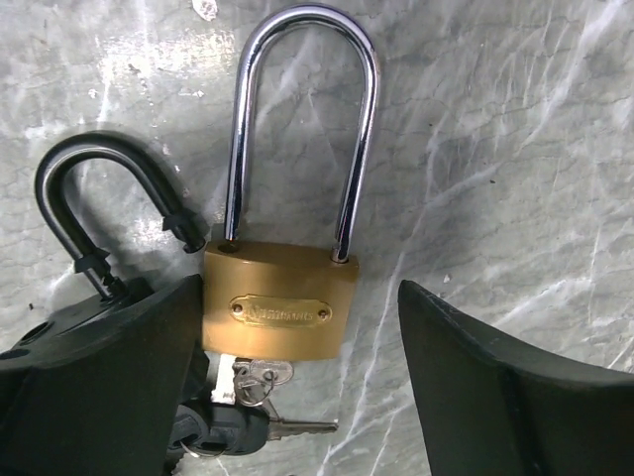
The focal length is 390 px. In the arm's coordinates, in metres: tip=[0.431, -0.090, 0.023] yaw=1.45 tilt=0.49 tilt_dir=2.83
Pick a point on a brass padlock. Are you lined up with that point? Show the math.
Brass padlock: at (279, 312)
Spot straight below the gripper: (300, 286)
Offset right in the picture ≈ -0.008 m
Offset up in the picture ≈ -0.007 m
Picture right, in the arm's axes = (cos(yaw), sin(yaw)) = (cos(1.45), sin(1.45)) = (0.121, 0.993)
Picture up, in the arm's axes = (-sin(yaw), cos(yaw)) = (-0.993, 0.121)
Move = offset right · picture right + offset up · picture up = -0.008 · (0.121, 0.993) + (-0.007) · (-0.993, 0.121) = (0.006, -0.009) m
New position = tip + move = (0.431, -0.090) + (0.006, -0.009) = (0.437, -0.099) m
Length of the move = √(0.006² + (-0.009)²) = 0.011 m
Lined up (within 0.02 m)? 0.011 < 0.02, so yes
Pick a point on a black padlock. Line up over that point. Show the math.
Black padlock: at (57, 210)
Spot straight below the gripper: (300, 286)
Offset right in the picture ≈ -0.081 m
Offset up in the picture ≈ 0.034 m
Picture right, in the arm's axes = (cos(yaw), sin(yaw)) = (cos(1.45), sin(1.45)) = (0.121, 0.993)
Picture up, in the arm's axes = (-sin(yaw), cos(yaw)) = (-0.993, 0.121)
Move = offset right · picture right + offset up · picture up = -0.081 · (0.121, 0.993) + 0.034 · (-0.993, 0.121) = (-0.044, -0.076) m
New position = tip + move = (0.431, -0.090) + (-0.044, -0.076) = (0.387, -0.166) m
Length of the move = √((-0.044)² + (-0.076)²) = 0.088 m
Already lined up (within 0.02 m)? 0.088 ≥ 0.02, so no
